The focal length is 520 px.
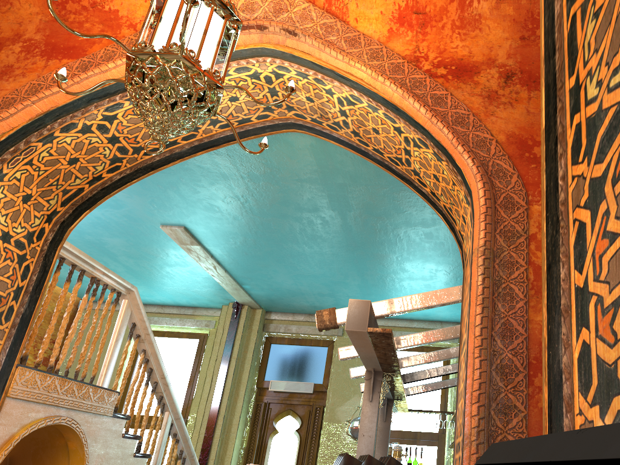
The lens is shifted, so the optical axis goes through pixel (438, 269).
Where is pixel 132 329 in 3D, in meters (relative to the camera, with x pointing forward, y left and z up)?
(5.93, 3.46, -0.69)

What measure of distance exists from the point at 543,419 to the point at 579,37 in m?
0.71

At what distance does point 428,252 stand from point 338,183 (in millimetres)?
2157

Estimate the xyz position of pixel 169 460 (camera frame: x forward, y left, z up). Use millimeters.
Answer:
(7014, 3553, -2598)

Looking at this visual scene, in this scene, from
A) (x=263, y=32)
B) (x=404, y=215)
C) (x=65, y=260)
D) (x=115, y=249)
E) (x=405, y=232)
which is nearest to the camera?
(x=263, y=32)

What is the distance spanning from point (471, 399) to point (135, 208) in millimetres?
6052

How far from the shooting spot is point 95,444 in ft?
17.3

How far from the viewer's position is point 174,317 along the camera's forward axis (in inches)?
441

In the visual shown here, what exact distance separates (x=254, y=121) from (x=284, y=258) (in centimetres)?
378

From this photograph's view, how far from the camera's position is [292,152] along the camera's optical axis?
5.52m

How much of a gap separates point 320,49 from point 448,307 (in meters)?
6.91

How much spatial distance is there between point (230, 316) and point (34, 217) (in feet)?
21.7

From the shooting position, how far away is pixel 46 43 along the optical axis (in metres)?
3.96

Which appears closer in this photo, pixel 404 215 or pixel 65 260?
pixel 65 260

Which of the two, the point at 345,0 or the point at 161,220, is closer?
the point at 345,0

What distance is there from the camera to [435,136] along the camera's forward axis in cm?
371

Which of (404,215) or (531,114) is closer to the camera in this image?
(531,114)

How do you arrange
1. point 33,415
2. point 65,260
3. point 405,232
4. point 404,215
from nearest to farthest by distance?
point 33,415, point 65,260, point 404,215, point 405,232

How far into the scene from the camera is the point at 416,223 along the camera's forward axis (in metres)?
6.90

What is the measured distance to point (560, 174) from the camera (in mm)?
1006

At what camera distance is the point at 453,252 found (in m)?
7.72

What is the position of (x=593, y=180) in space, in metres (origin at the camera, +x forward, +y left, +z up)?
(0.78, -0.24, 0.13)

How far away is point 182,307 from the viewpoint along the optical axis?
11207 millimetres
